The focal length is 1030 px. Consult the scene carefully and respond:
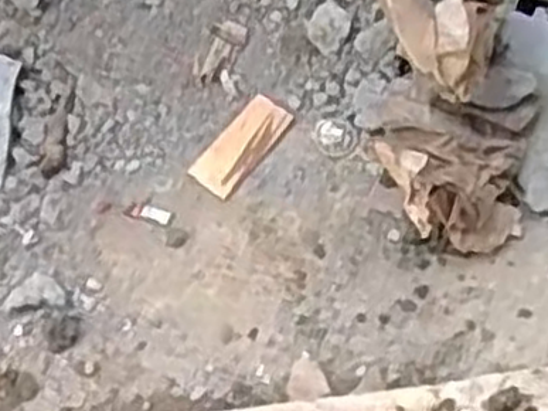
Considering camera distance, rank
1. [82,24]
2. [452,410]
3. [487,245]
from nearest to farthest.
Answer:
[452,410] < [487,245] < [82,24]

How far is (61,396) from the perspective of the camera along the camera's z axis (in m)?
0.719

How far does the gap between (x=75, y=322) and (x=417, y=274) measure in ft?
0.789

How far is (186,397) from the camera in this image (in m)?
0.714

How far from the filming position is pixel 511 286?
2.382ft

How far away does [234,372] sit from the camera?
0.717 metres

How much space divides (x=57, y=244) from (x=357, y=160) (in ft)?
0.736

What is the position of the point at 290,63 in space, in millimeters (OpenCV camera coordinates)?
(13, -109, 793)

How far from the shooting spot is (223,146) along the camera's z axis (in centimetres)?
78.3

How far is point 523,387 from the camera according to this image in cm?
66.3

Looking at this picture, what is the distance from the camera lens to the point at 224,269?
0.746 metres

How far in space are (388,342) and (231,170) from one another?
0.174 m

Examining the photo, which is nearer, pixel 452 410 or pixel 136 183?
pixel 452 410

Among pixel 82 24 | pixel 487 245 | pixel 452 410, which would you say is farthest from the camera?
pixel 82 24

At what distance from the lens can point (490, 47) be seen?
697mm

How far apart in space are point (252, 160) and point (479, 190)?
0.174 m

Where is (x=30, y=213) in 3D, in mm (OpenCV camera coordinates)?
(-174, 5, 767)

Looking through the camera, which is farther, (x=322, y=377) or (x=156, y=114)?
(x=156, y=114)

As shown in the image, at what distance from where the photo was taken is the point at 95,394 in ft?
2.360

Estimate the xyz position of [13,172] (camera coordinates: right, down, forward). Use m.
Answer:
(-0.188, -0.024, 0.774)

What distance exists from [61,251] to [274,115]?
184 millimetres

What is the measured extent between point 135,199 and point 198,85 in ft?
0.329
